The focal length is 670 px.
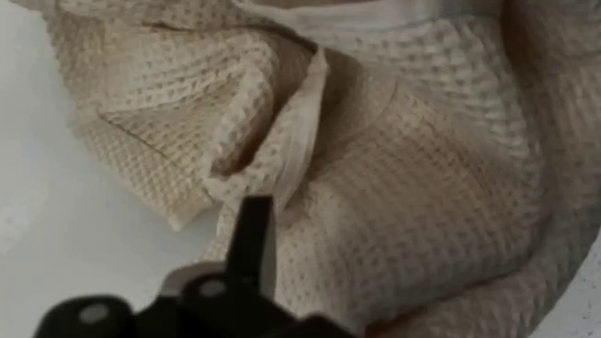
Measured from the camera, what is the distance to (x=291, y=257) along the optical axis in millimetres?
186

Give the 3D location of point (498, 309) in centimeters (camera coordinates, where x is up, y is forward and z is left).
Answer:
(-3.8, 18.3, -5.4)

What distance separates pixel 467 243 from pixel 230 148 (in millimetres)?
78

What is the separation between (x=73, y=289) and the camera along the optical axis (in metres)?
0.286

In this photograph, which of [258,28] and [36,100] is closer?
[258,28]

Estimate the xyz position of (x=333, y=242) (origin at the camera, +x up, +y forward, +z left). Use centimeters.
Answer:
(-2.0, 18.4, -0.9)

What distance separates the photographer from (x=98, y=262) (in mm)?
283

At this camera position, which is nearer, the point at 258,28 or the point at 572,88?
the point at 572,88

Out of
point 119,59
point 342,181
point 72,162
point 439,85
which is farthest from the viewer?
point 72,162

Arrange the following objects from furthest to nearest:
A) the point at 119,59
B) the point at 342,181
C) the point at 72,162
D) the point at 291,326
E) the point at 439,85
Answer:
1. the point at 72,162
2. the point at 119,59
3. the point at 342,181
4. the point at 439,85
5. the point at 291,326

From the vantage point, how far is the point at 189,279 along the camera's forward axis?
120 millimetres

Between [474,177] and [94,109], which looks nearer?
[474,177]

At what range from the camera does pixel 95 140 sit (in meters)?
0.244

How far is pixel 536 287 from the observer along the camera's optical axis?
185 millimetres

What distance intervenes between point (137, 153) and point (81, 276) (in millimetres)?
72

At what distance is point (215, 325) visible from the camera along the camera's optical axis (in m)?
0.107

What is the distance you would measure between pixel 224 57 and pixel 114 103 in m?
0.047

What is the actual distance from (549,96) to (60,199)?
0.620 feet

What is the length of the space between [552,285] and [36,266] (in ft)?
0.659

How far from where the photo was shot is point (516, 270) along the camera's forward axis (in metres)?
0.186

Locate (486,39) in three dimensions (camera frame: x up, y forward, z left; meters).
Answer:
(0.031, 0.160, -0.045)

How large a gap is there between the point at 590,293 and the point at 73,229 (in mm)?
241

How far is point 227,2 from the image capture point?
19.6 cm
